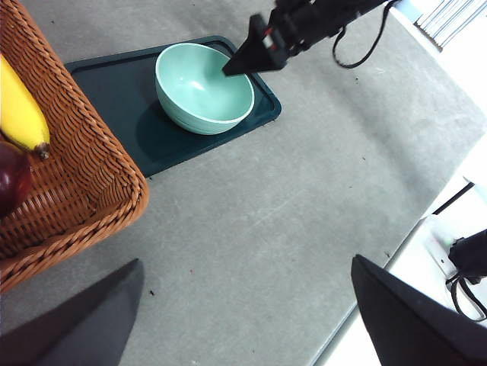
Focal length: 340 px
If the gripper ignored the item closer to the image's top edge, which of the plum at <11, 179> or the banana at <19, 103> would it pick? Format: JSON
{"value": "the plum"}
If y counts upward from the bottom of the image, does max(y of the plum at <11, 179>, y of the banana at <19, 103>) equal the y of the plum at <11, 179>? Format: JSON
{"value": "no"}
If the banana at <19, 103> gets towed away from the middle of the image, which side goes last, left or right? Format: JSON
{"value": "right"}
